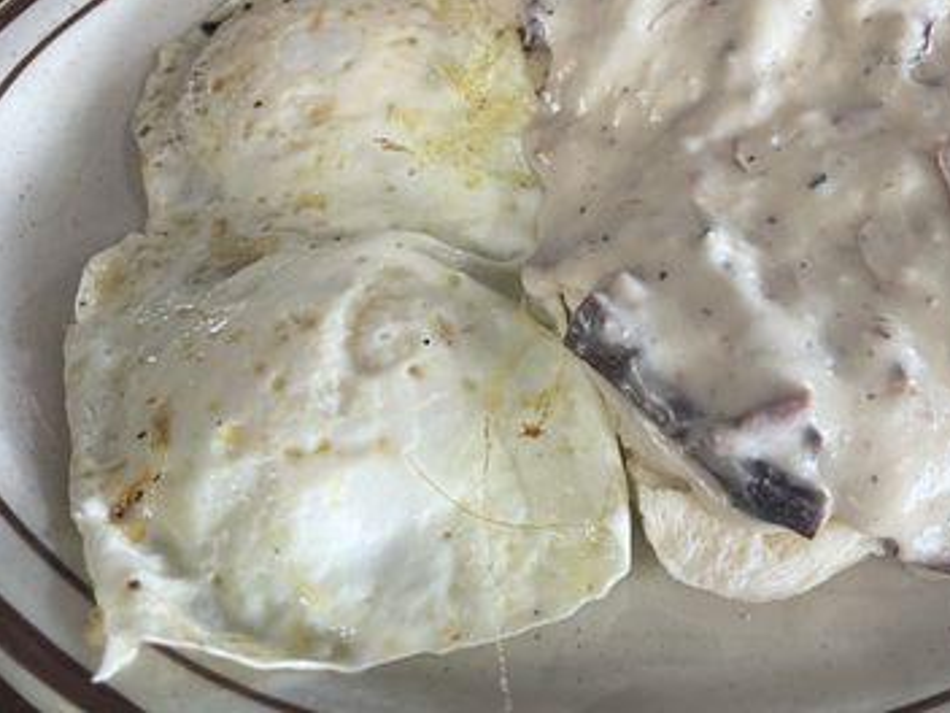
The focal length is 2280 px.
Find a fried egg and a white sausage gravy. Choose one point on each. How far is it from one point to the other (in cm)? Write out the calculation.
Fried egg: pixel (330, 455), depth: about 38.0 cm
White sausage gravy: pixel (875, 185), depth: about 38.9 cm
Difference across the image: about 10.2 cm
Depth difference = 38.9 - 38.0 = 0.9 cm
Straight-line distance = sqrt(difference across the image^2 + depth difference^2) = sqrt(10.2^2 + 0.9^2) = 10.2 cm
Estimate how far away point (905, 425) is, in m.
0.372
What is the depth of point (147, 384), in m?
0.394
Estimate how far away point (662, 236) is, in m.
0.392
